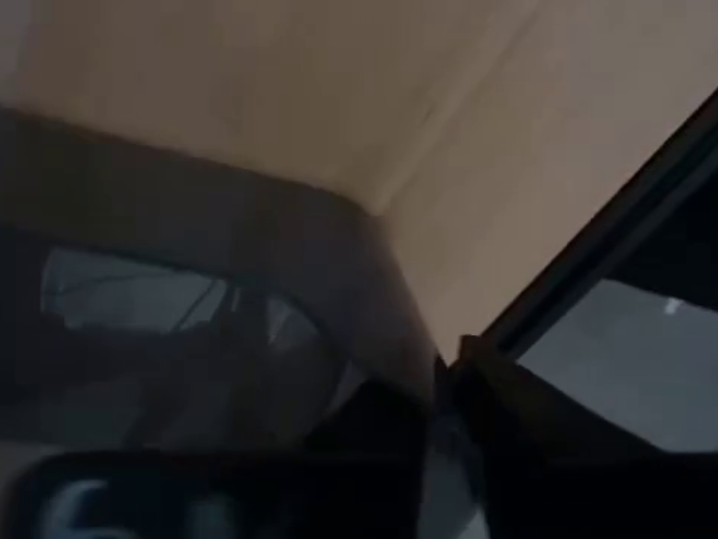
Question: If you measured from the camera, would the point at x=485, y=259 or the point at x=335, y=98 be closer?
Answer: point at x=335, y=98

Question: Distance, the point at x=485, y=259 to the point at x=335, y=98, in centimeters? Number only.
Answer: 8.3

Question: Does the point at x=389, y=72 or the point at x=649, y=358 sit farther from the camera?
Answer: point at x=649, y=358

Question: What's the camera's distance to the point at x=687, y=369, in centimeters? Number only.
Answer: 151.6

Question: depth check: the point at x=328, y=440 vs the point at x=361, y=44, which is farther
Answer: point at x=361, y=44

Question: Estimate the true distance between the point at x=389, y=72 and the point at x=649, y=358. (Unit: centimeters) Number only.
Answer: 167.0

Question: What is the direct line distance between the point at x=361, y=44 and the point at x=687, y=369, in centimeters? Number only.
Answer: 180.7

